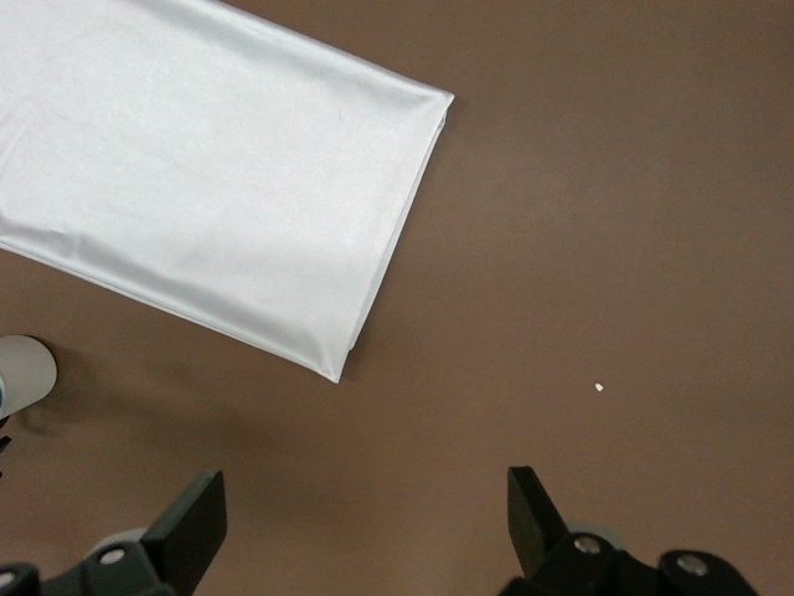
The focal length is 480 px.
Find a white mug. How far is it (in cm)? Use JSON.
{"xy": [29, 371], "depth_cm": 55.5}
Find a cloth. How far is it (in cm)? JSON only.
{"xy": [205, 162], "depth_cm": 54.9}
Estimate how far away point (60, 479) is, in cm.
62.2
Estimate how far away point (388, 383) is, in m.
0.587
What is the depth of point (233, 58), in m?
0.530
